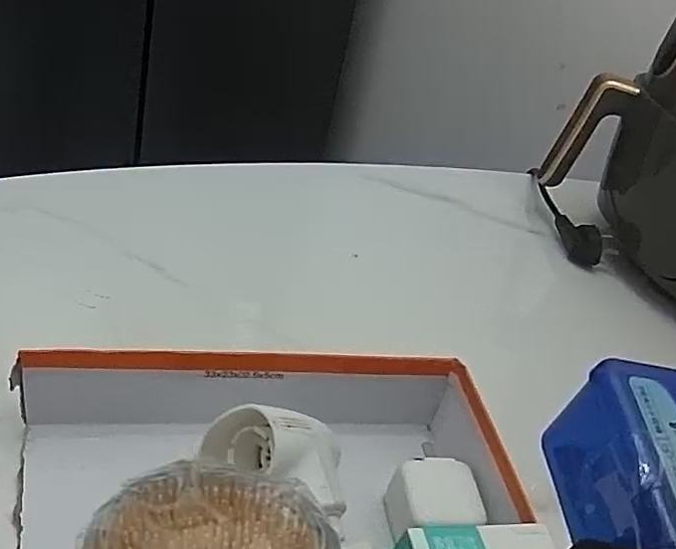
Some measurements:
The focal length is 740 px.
hey which is further back, the spot at pixel (255, 56) or the spot at pixel (513, 356)
The spot at pixel (255, 56).
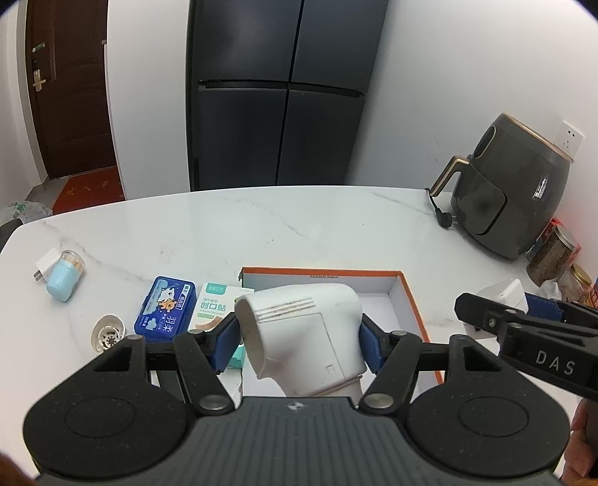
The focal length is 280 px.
hey which is further back, the spot at pixel (83, 160) or the spot at pixel (237, 118)
The spot at pixel (83, 160).
